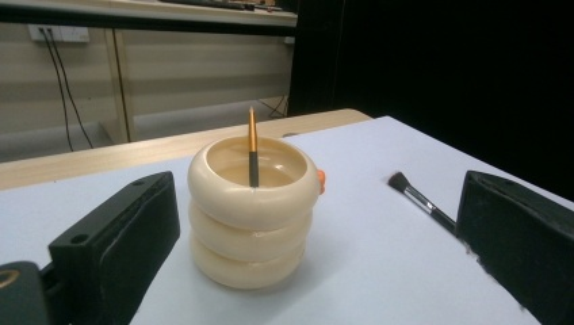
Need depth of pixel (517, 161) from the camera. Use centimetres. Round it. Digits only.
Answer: 90
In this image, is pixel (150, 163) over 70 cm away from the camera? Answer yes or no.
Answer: No
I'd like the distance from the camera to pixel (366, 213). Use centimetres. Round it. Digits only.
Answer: 35
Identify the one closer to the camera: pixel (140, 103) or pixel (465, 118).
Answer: pixel (465, 118)
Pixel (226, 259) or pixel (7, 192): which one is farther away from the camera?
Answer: pixel (7, 192)
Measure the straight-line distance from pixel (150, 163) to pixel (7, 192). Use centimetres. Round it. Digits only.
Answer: 13
